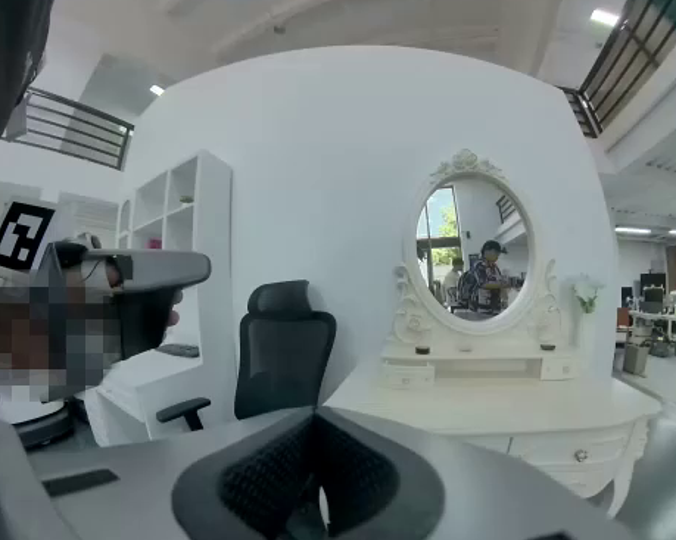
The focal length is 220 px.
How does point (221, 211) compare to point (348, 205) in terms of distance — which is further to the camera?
point (221, 211)

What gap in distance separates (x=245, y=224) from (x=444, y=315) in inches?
42.87

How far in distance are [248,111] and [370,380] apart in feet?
5.633

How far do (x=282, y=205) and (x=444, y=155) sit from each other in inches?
30.79

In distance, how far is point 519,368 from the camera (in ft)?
1.979

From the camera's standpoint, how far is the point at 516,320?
2.311ft

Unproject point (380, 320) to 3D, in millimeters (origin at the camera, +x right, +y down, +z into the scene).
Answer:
(178, 204, 896)

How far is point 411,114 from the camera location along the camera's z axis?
3.050 ft

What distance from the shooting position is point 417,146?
2.983 ft

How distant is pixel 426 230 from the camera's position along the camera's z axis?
0.874m

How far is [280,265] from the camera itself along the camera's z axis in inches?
42.58

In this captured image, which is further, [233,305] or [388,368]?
[233,305]

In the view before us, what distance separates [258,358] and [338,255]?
60.6 centimetres

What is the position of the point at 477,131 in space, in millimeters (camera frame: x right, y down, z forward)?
(602, -607, 827)

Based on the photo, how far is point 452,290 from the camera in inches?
32.55

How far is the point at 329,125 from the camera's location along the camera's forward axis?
106.2cm

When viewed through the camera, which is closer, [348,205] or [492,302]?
[492,302]
